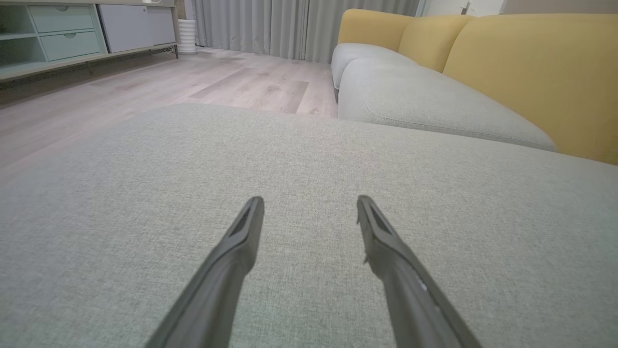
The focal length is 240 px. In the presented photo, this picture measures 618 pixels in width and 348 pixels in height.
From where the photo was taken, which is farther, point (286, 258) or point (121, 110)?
point (121, 110)

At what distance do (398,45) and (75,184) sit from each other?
2.88 metres

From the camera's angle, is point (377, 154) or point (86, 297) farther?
point (377, 154)

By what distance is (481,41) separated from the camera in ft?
3.65

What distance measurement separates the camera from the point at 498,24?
3.334ft

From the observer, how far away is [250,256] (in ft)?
0.28

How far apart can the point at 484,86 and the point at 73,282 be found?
139.0 centimetres

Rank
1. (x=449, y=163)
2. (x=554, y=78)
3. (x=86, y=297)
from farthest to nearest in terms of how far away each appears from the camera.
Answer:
(x=554, y=78), (x=449, y=163), (x=86, y=297)

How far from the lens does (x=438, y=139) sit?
0.38m

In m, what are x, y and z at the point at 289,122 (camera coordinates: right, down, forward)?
(-0.031, -0.101, 0.381)

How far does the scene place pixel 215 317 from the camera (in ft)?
0.20

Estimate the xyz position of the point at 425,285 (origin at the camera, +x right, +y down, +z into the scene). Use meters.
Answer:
(0.032, 0.028, 0.063)

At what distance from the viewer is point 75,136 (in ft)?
3.23

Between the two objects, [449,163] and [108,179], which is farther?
[449,163]

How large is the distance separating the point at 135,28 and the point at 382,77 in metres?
2.13

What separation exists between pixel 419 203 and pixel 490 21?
1.41 meters

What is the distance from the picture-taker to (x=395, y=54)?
66.04 inches

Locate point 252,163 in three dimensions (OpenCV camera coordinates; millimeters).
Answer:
(-62, -23, 258)

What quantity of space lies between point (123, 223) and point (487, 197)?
340 millimetres

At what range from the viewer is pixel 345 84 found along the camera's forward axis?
119.9 cm

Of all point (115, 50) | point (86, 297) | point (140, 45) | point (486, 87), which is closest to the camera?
point (86, 297)

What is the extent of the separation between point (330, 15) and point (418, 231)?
11.977 feet

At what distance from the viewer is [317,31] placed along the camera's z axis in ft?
10.38
